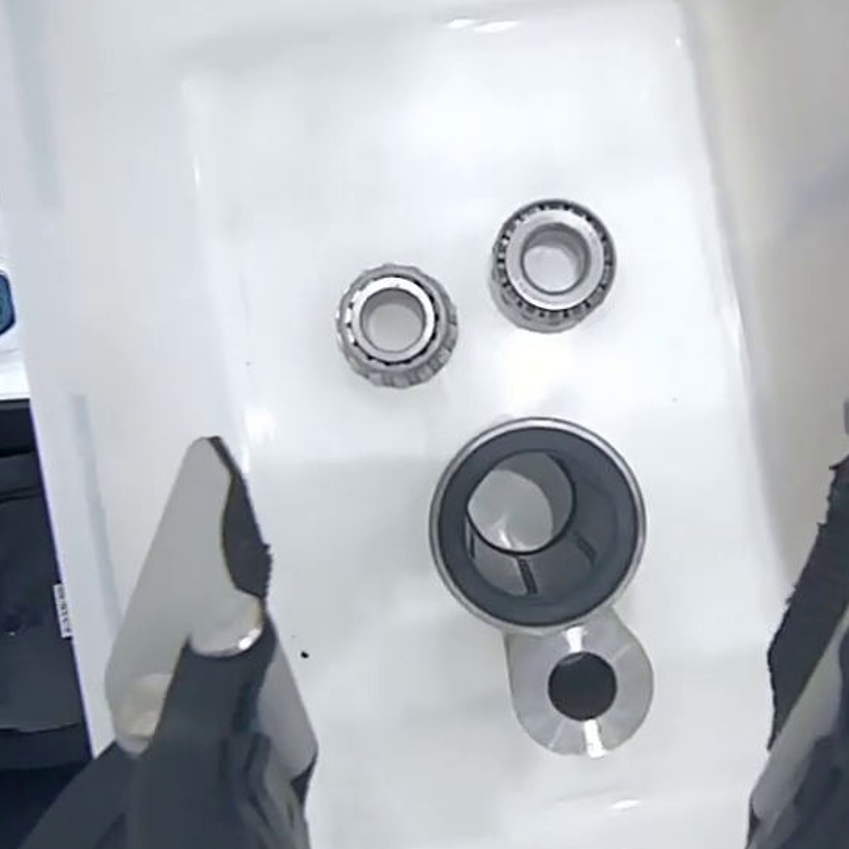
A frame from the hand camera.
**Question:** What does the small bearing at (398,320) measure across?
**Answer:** 0.037 m

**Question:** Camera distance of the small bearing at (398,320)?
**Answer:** 0.238 m

